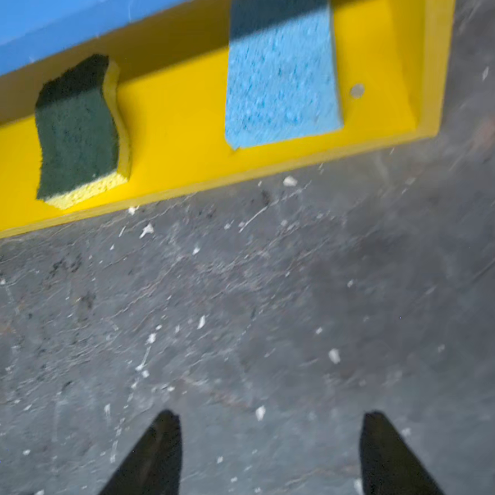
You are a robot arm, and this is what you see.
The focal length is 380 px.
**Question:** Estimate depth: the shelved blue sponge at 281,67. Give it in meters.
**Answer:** approximately 0.253 meters

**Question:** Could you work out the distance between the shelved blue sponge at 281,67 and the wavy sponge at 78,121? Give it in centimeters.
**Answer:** approximately 15.8 centimeters

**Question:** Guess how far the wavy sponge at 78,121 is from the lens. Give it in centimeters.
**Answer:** approximately 28.6 centimeters

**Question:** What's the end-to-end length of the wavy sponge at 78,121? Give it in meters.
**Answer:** approximately 0.109 meters

